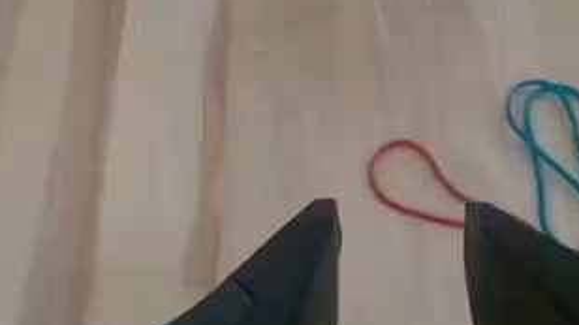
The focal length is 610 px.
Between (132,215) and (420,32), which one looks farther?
(420,32)

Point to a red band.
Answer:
(418, 179)

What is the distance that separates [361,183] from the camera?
24.8 centimetres

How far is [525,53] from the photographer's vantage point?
0.26m

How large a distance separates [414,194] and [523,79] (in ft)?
0.24

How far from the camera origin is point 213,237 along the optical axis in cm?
24.3

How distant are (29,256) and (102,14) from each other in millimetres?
109

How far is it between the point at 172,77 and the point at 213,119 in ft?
0.09

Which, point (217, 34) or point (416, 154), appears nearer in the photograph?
point (416, 154)

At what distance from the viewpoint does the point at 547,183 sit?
0.801 ft

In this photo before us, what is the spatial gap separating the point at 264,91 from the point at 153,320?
101 mm

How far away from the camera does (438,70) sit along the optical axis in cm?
26.3

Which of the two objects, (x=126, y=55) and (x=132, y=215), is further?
(x=126, y=55)

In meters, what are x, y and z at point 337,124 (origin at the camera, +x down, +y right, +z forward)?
(-0.016, 0.021, 0.256)

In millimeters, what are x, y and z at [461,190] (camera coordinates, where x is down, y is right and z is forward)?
(11, 70, 245)

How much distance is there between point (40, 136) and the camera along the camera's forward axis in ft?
0.85

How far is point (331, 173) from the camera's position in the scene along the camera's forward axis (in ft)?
0.82

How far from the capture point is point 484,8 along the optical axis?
0.27 metres
